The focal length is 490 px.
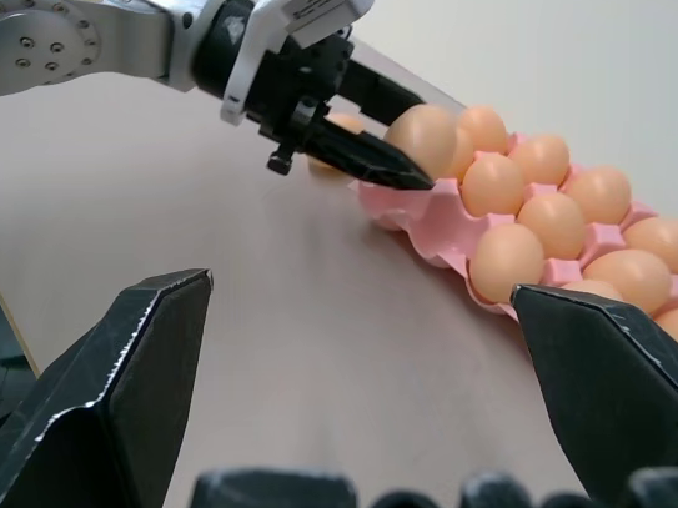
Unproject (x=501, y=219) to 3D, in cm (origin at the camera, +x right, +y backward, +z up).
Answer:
(10.0, -30.6, 2.1)

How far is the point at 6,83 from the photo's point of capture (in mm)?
221

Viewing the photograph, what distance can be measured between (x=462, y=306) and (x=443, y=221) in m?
0.06

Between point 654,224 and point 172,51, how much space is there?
28.8cm

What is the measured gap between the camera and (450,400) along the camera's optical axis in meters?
0.26

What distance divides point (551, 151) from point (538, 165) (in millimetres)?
13

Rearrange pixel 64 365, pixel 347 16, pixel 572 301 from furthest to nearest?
pixel 347 16 → pixel 572 301 → pixel 64 365

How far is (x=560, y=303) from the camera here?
88mm

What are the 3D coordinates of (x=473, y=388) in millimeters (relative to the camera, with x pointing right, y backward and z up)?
(74, -268, -74)

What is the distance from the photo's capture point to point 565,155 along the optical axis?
33.3cm

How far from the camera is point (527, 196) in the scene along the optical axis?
32.3cm

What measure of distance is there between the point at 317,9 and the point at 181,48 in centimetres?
7.6

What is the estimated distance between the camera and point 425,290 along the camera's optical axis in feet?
1.02

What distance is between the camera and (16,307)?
28.6 cm

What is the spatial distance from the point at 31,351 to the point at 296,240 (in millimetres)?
169

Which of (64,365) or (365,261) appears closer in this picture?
(64,365)

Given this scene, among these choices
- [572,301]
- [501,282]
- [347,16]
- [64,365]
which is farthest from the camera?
[501,282]

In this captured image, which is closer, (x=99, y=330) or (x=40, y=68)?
(x=99, y=330)

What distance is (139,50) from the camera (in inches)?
9.10

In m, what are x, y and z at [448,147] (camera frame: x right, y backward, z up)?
(0.061, -0.274, 0.059)

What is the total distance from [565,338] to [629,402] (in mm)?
18

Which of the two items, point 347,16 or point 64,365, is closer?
point 64,365

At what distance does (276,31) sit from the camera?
212 millimetres
